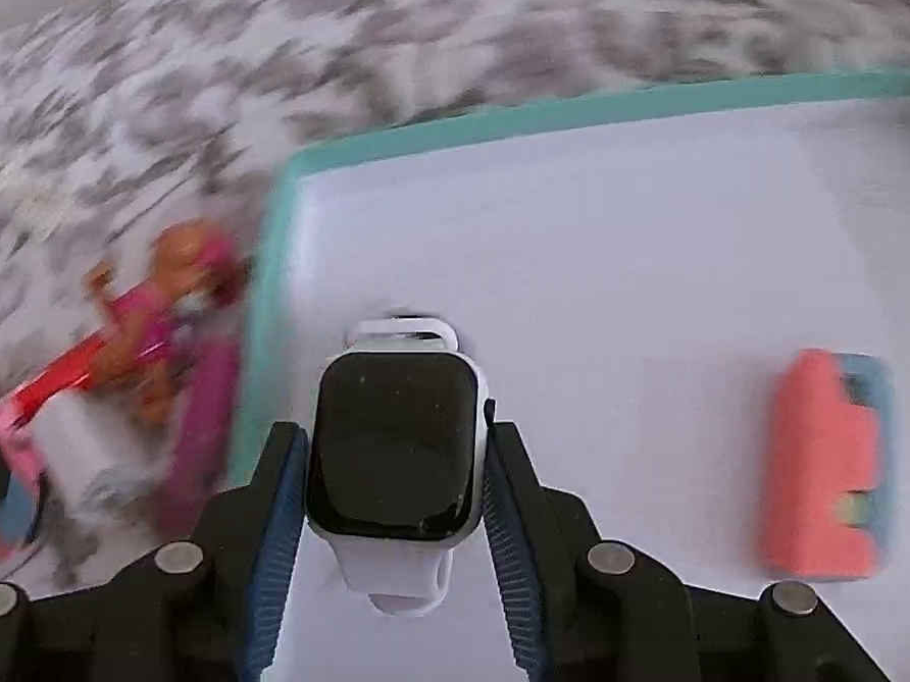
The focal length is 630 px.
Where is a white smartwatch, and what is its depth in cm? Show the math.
Location: (400, 432)
Opposite edges: (310, 456), (482, 472)
Span in the image = √((482 - 310)² + (472 - 456)²) = 173 px
Actual span ≈ 3.0 cm
Depth = focal length × actual span / span in the image = 630 × 3.0 / 173 = 10.9 cm
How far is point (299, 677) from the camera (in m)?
0.17
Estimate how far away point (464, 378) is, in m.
0.11
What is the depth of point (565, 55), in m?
0.27
